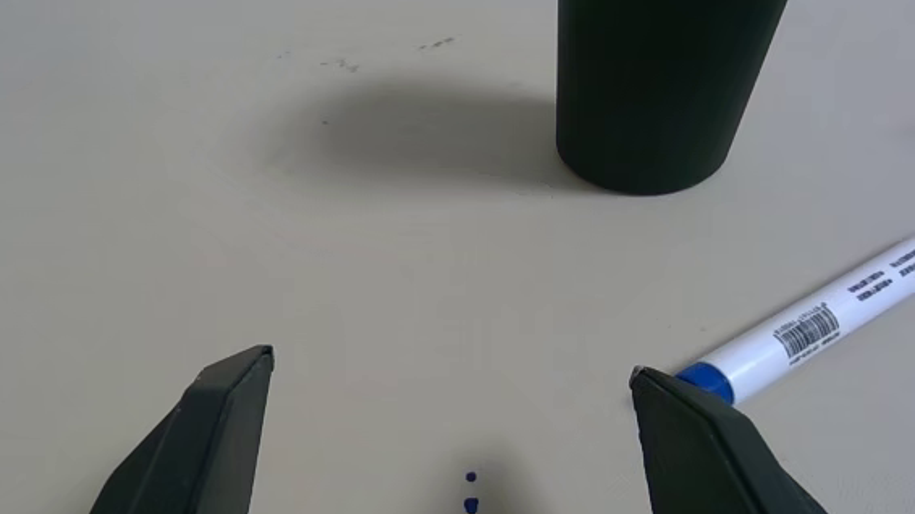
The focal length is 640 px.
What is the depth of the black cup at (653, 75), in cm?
19.9
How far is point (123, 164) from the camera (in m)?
0.286
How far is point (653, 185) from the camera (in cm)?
21.9
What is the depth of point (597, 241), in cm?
20.8
